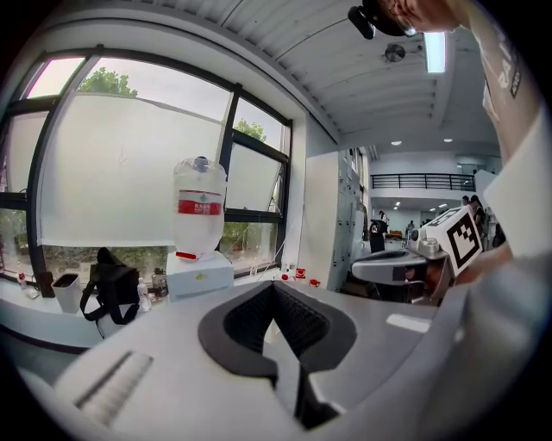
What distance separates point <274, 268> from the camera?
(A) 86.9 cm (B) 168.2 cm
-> B
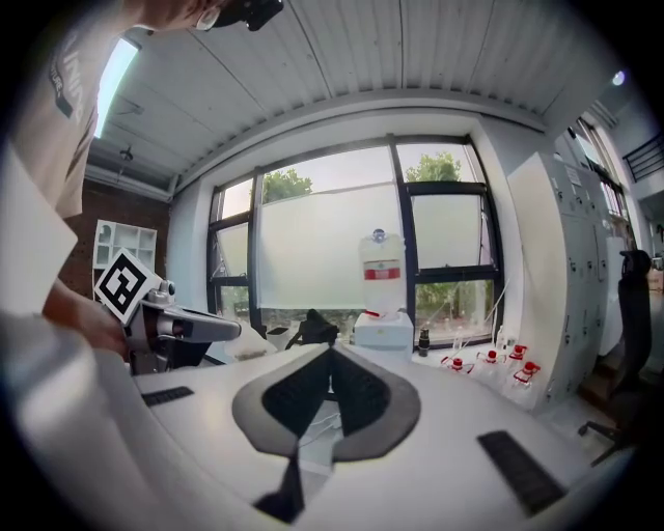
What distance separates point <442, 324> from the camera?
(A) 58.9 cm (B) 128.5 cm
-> B
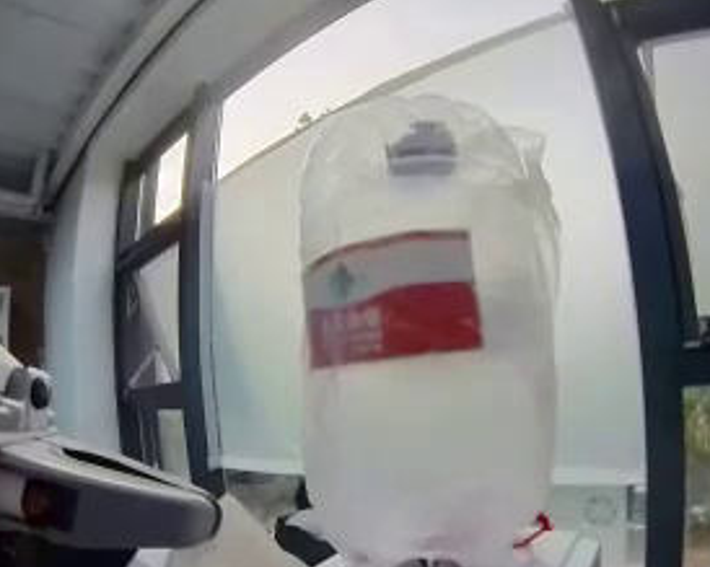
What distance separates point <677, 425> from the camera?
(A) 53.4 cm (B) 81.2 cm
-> A
